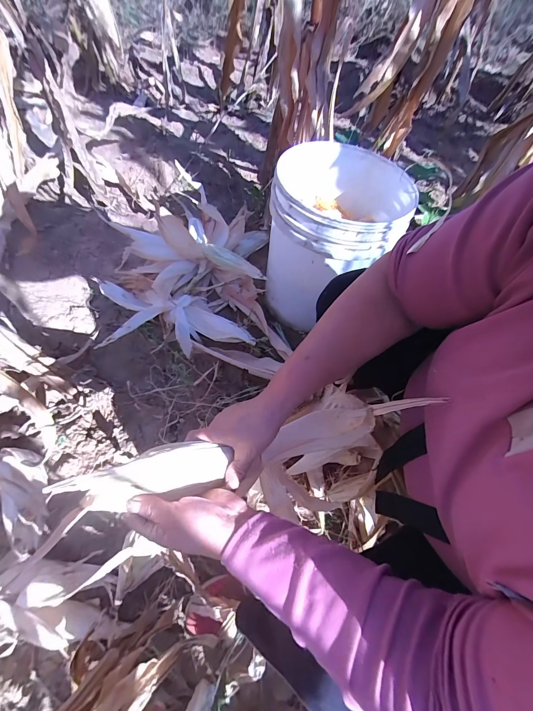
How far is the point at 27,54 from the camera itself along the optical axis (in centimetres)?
77.2

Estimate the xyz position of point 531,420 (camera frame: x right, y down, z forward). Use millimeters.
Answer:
(193, 47, 221)

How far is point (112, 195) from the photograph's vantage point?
1216 mm

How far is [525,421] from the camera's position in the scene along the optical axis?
22.7 centimetres

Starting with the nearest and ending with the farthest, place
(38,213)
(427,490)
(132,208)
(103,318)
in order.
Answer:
(427,490) < (103,318) < (38,213) < (132,208)

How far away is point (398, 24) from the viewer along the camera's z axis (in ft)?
5.713

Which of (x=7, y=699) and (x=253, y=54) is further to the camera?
(x=253, y=54)

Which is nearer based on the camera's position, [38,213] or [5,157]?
[5,157]

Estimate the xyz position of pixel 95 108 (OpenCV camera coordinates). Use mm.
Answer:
(-751, -1085, 1337)

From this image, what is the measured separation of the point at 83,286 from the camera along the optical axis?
960mm

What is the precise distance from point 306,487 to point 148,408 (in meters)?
0.466

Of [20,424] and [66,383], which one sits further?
[20,424]

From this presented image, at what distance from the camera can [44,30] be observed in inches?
46.89

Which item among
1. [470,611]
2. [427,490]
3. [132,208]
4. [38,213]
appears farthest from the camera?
[132,208]

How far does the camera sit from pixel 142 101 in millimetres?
1497

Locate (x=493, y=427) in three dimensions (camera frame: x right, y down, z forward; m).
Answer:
(0.184, 0.058, 0.246)

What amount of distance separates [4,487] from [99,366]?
0.349m

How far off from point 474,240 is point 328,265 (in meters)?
0.408

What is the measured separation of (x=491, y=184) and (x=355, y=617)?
1154 millimetres

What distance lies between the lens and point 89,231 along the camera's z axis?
3.431 ft

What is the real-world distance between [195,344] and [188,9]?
1975 mm

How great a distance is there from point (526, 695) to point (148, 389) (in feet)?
2.862

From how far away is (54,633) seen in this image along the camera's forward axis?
0.595m
